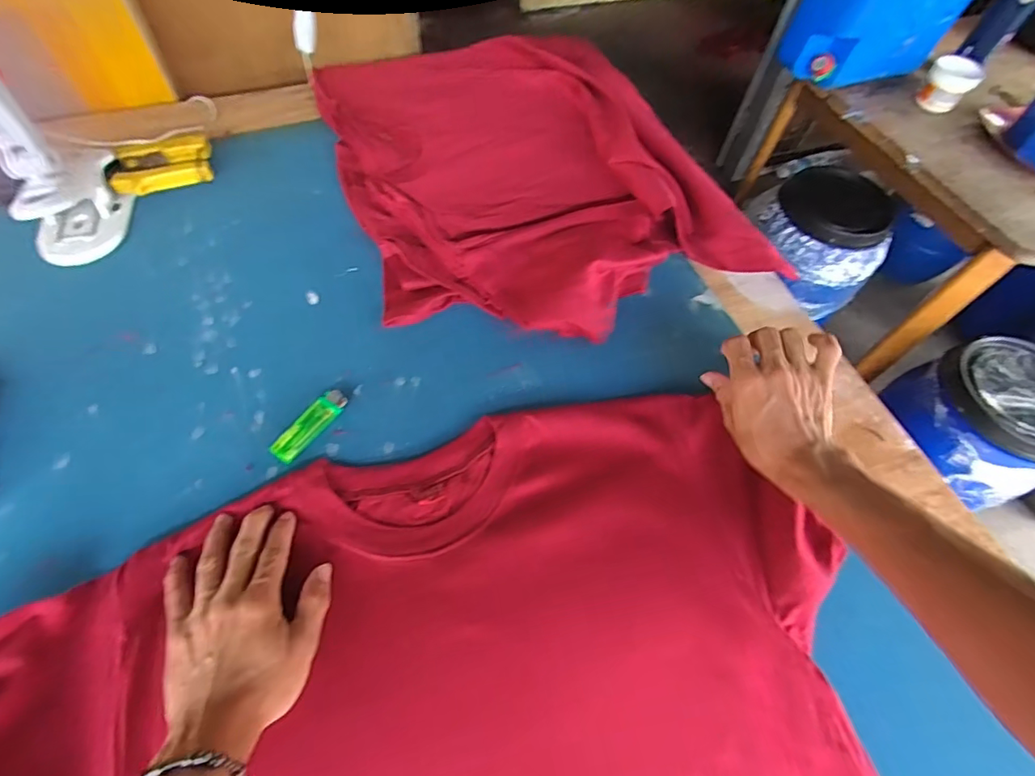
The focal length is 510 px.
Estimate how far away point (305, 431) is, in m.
0.470
